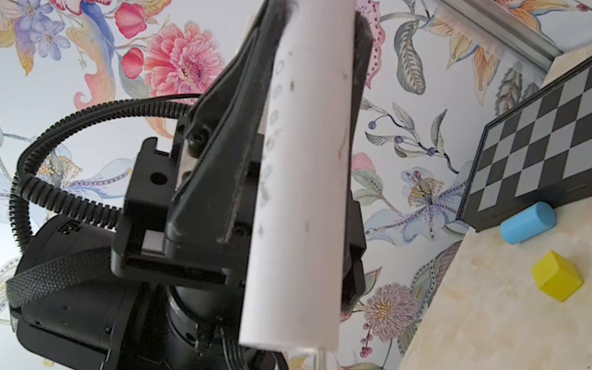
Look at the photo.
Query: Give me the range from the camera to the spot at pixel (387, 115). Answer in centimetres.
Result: 72 centimetres
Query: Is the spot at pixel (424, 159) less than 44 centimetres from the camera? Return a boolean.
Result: false
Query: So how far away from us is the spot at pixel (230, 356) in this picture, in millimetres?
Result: 194 millimetres
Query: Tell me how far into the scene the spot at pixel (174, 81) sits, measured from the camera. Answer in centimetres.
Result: 70 centimetres
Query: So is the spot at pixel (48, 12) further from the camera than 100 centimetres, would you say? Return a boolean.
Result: false
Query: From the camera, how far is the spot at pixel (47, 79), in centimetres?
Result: 68 centimetres
